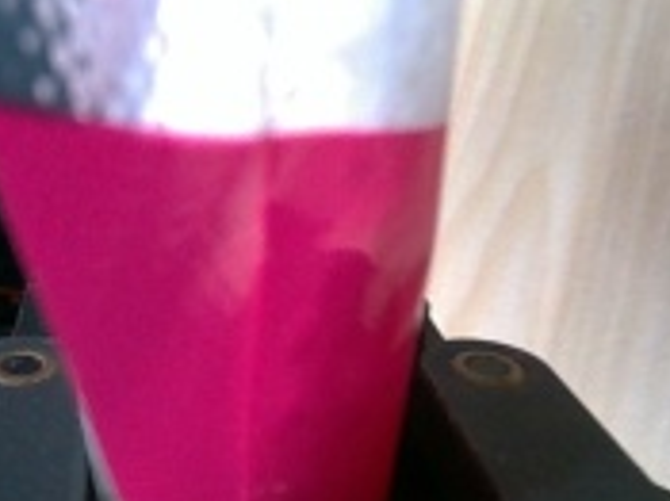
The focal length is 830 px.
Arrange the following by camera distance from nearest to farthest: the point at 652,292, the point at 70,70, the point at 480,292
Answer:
the point at 70,70 → the point at 652,292 → the point at 480,292

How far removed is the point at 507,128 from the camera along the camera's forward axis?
233 millimetres

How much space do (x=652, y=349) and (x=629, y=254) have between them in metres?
0.021

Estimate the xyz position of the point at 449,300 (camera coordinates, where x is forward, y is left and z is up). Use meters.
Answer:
(0.246, -0.031, -0.014)

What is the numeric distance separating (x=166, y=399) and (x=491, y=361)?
0.040 metres

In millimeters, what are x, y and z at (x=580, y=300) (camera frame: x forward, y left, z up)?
(210, -55, -12)

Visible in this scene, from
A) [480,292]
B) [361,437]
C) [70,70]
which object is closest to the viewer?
[70,70]

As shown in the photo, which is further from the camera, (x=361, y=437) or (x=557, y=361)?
(x=557, y=361)

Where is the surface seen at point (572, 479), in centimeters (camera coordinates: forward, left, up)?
(6.8, -1.8, -1.8)

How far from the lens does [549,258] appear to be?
218 mm

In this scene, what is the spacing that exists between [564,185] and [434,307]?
54 mm

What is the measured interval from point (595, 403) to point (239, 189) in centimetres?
17.2

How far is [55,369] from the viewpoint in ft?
0.242

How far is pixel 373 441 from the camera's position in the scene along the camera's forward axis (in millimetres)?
67

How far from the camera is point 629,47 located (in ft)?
0.669

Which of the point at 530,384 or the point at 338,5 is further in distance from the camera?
the point at 530,384

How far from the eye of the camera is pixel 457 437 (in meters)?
0.072

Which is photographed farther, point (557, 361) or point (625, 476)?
point (557, 361)

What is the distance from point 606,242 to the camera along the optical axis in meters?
0.205

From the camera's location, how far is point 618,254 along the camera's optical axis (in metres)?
0.202

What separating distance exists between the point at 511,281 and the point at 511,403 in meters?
0.153

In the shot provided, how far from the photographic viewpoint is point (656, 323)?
0.194m
